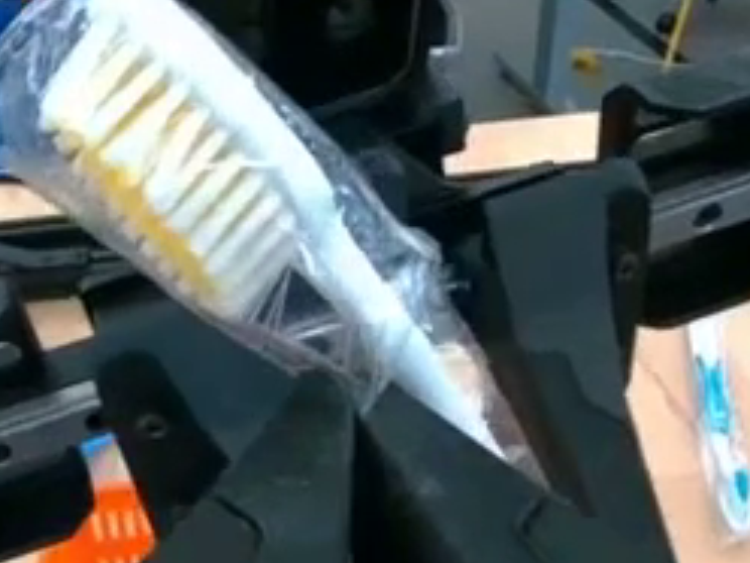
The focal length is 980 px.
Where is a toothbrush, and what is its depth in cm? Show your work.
Location: (167, 131)
Edge pixels: (194, 301), (332, 188)
Apparent size = √((332 - 194)² + (301 - 188)²) = 178 px
Physical size ≈ 1.9 cm
Distance = focal length × physical size / apparent size = 980 × 1.9 / 178 = 10.5 cm
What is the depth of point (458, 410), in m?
0.105
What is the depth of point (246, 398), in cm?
14.8
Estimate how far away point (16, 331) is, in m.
0.163
